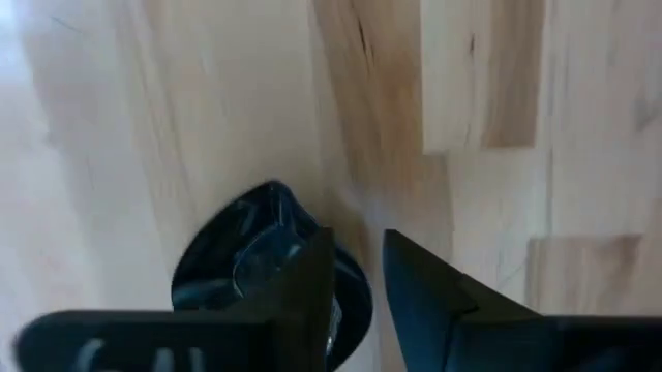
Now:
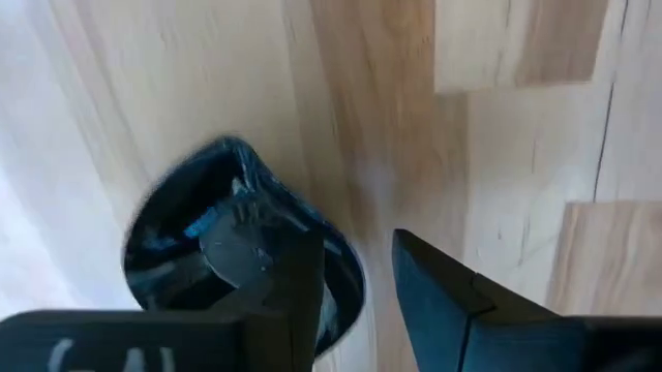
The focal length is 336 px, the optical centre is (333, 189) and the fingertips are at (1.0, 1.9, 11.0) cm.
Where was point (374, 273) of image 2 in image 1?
[377, 298]
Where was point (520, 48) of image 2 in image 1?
[483, 123]
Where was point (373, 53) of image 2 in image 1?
[379, 122]
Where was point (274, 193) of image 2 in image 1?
[303, 224]
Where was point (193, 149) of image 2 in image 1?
[238, 194]
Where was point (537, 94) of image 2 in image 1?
[497, 155]
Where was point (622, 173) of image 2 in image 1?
[568, 215]
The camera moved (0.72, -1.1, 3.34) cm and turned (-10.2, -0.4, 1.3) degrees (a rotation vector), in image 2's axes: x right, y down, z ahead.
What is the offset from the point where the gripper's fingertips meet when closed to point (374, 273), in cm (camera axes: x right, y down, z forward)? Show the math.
Same point in image 1: (377, 298)
Lens distortion: small
With the camera's turn undone = (377, 298) rotated by (10.2, 0.4, -1.3) degrees = (379, 234)
Parallax in y = 234 - 273 = -39 px
Pixels from centre = 234 - 189 = 45 px
Depth = (focal length · move down - pixels from centre · move ahead) / parallax = (336 · (-1.1) - 45 · 3.34) / (-39) = (-369.6 - 150.3) / (-39) = -519.9 / (-39) = 13.3 cm
Right of the camera = (x - centre x) · depth / focal length = (374 - 333) · 13.3 / 336 = 1.6 cm
Down from the camera = (y - centre y) · depth / focal length = (273 - 189) · 13.3 / 336 = 3.3 cm
Offset = (right, down, depth) - fingertips = (1.6, 3.3, 13.3) - (1.0, 1.9, 11.0) = (0.6, 1.4, 2.3) cm
Between the fingers? no
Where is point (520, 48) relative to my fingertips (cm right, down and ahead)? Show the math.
Same point in image 1: (483, 123)
Lens distortion: small
With the camera's turn undone = (483, 123) rotated by (10.2, 0.4, -1.3) degrees = (492, 54)
Parallax in x = 492 - 520 = -28 px
Pixels from centre = 492 - 333 = 159 px
Depth = (focal length · move right - pixels from centre · move ahead) / parallax = (336 · 0.72 - 159 · 3.34) / (-28) = (241.92 - 531.06) / (-28) = -289.14 / (-28) = 10.3 cm
Right of the camera = (x - centre x) · depth / focal length = (520 - 333) · 10.3 / 336 = 5.7 cm
Down from the camera = (y - centre y) · depth / focal length = (48 - 189) · 10.3 / 336 = -4.3 cm
Offset = (right, down, depth) - fingertips = (5.7, -4.3, 10.3) - (1.0, 1.9, 11.0) = (4.7, -6.2, -0.7) cm
Between the fingers? no
